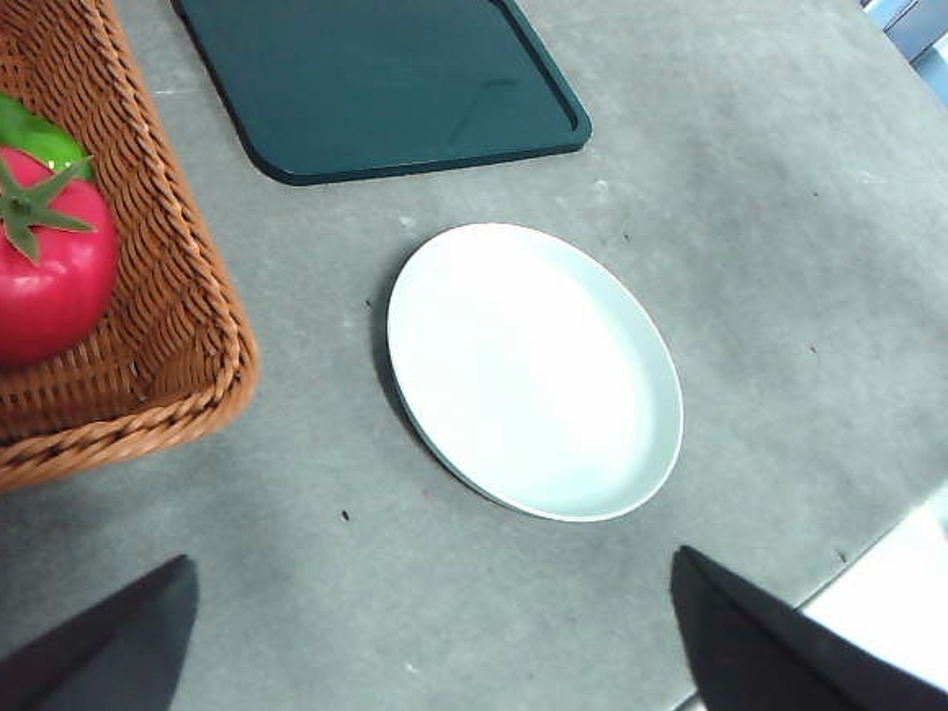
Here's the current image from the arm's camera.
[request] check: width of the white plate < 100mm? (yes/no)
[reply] No
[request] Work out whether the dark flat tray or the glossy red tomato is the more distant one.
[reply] The dark flat tray
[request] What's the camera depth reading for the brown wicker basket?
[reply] Approximately 301mm
